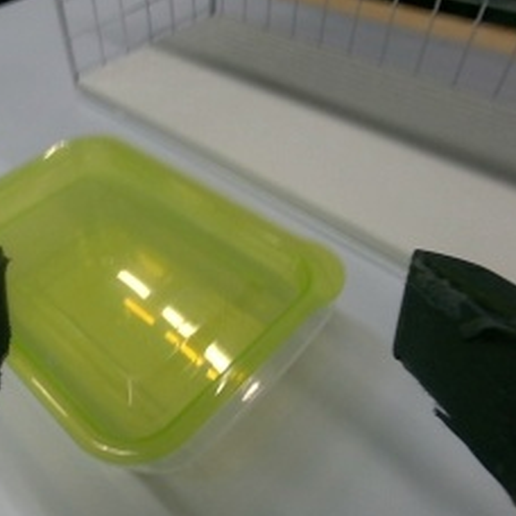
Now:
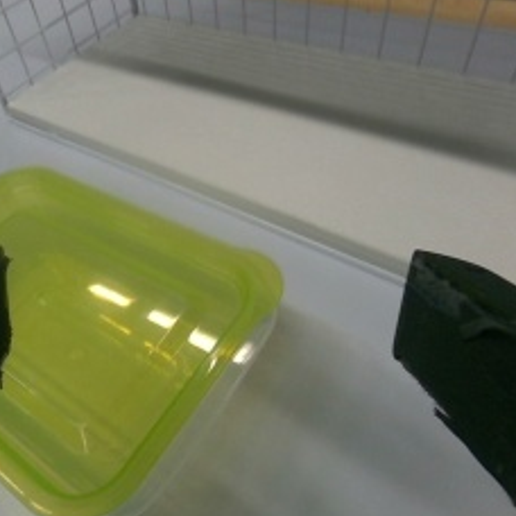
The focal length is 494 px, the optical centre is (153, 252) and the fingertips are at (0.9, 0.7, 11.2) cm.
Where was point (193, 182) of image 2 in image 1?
[254, 176]
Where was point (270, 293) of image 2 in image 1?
[331, 284]
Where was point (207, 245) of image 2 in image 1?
[272, 231]
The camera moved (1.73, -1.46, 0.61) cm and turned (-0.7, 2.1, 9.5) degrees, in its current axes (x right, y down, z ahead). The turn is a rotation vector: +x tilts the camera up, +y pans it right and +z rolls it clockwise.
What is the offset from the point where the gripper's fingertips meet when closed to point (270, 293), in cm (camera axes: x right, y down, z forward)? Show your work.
Match in image 1: (331, 284)
Lens distortion: small
With the camera's turn undone = (331, 284) rotated by (0.7, -2.1, -9.5) degrees = (313, 250)
Disparity in x = 313 - 270 = 43 px
Pixels from centre = 313 - 153 = 160 px
Depth = (focal length * move right - pixels from centre * move ahead) / disparity = (494 * 1.73 - 160 * 0.61) / 43 = (854.62 - 97.6) / 43 = 757.02 / 43 = 17.6 cm
Right of the camera = (x - centre x) * depth / focal length = (270 - 153) * 17.6 / 494 = 4.2 cm
Down from the camera = (y - centre y) * depth / focal length = (293 - 252) * 17.6 / 494 = 1.5 cm
Offset = (right, down, depth) - fingertips = (4.2, 1.5, 17.6) - (0.9, 0.7, 11.2) = (3.3, 0.8, 6.4) cm
Between the fingers? no
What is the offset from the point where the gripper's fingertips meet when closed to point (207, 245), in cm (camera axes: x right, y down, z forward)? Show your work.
Match in image 1: (272, 231)
Lens distortion: small
With the camera's turn undone = (272, 231) rotated by (0.7, -2.1, -9.5) degrees = (248, 207)
Disparity in x = 248 - 207 = 41 px
Pixels from centre = 248 - 153 = 95 px
Depth = (focal length * move right - pixels from centre * move ahead) / disparity = (494 * 1.73 - 95 * 0.61) / 41 = (854.62 - 57.95) / 41 = 796.67 / 41 = 19.4 cm
Right of the camera = (x - centre x) * depth / focal length = (207 - 153) * 19.4 / 494 = 2.1 cm
Down from the camera = (y - centre y) * depth / focal length = (245 - 252) * 19.4 / 494 = -0.3 cm
Offset = (right, down, depth) - fingertips = (2.1, -0.3, 19.4) - (0.9, 0.7, 11.2) = (1.2, -1.0, 8.2) cm
Between the fingers? no
